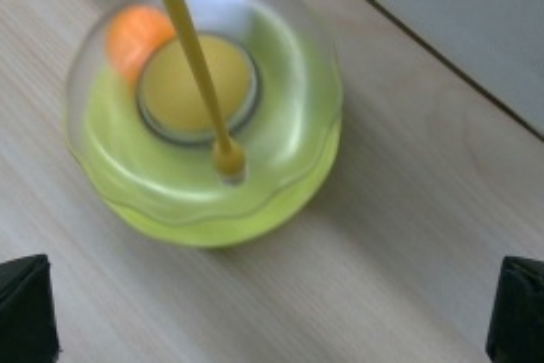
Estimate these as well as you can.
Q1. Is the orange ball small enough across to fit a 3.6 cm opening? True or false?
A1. true

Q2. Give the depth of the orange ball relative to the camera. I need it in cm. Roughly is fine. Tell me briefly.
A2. Measured from the camera, the orange ball is 14 cm away.

